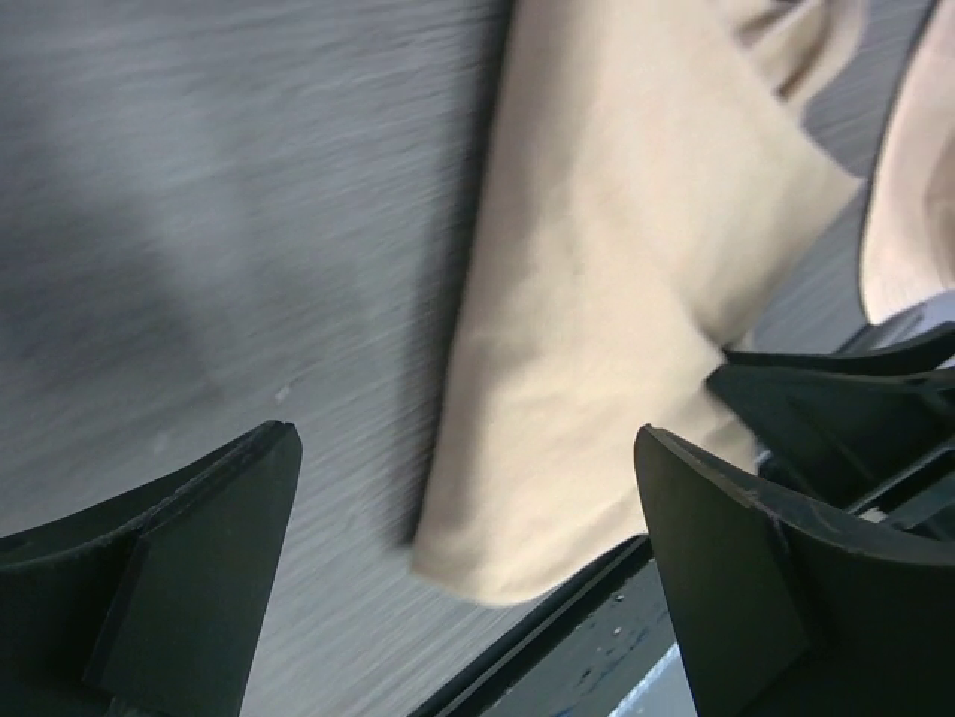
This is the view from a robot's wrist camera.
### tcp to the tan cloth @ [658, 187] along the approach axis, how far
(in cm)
10cm

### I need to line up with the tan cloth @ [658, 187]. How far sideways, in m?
0.07m right

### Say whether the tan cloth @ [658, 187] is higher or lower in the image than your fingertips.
higher

